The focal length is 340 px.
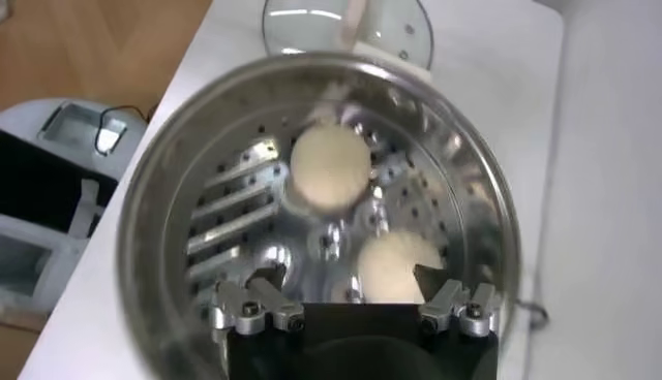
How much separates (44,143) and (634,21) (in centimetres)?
126.8

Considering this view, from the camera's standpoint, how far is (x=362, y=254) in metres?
0.307

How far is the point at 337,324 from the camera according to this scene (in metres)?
0.149

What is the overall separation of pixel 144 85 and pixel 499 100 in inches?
45.54

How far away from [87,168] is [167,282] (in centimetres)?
78.7

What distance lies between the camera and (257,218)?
31.3cm

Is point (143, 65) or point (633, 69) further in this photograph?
point (143, 65)

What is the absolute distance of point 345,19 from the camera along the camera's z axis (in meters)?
0.508

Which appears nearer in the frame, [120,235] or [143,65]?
[120,235]

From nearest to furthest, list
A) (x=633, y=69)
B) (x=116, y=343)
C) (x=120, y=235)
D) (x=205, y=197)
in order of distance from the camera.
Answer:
(x=120, y=235)
(x=205, y=197)
(x=116, y=343)
(x=633, y=69)

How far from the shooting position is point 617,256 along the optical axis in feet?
1.286

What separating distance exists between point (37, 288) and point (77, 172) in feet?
0.991

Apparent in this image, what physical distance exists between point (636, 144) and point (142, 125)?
1.116 metres

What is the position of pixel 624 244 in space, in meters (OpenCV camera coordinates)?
(0.335, 0.061, 0.389)

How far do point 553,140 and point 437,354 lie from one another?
0.555m

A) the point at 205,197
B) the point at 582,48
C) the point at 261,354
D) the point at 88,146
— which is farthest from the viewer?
the point at 88,146

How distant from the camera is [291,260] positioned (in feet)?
1.009

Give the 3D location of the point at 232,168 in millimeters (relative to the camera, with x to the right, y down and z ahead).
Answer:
(-97, -21, 321)

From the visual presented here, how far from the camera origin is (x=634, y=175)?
40.6 cm

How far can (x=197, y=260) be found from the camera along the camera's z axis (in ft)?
0.969

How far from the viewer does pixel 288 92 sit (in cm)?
31.8

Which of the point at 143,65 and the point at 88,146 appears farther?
the point at 143,65

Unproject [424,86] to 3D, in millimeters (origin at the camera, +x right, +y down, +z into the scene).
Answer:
(77, -90, 289)
